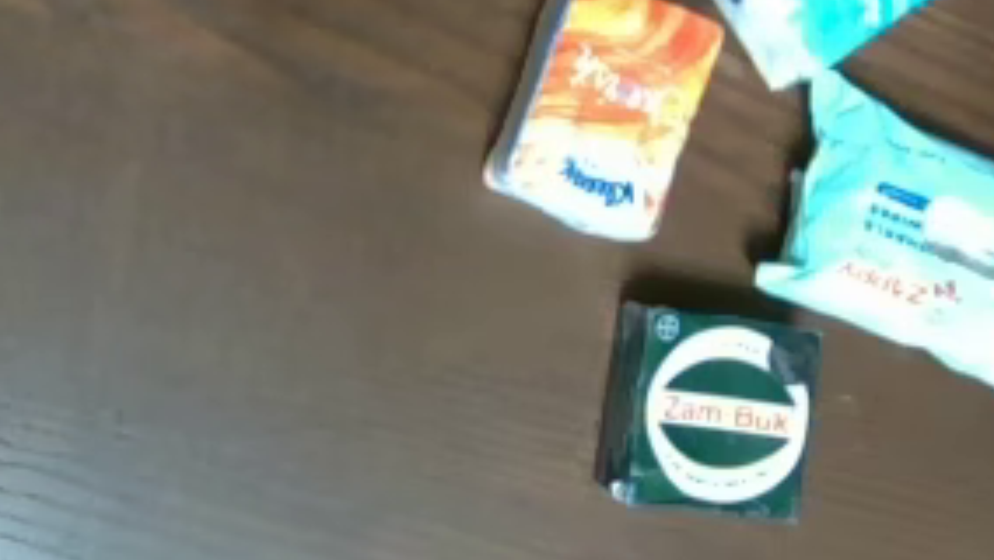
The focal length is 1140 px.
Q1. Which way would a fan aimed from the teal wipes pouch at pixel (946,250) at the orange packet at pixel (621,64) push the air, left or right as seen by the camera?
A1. left

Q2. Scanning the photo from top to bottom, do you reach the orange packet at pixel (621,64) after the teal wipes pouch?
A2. no

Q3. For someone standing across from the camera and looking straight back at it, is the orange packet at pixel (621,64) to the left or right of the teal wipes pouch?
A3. right

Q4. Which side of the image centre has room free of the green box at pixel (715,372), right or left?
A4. left

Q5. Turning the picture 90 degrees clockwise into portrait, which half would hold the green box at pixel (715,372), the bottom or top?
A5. bottom

